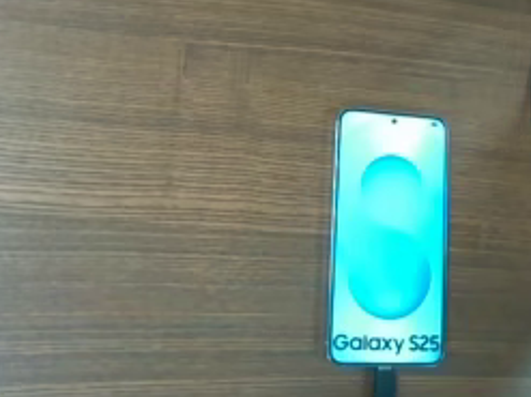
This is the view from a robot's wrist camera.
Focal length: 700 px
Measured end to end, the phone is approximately 5.7 inches.
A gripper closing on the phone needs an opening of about 2.7 inches.
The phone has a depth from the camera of 16.2 inches.
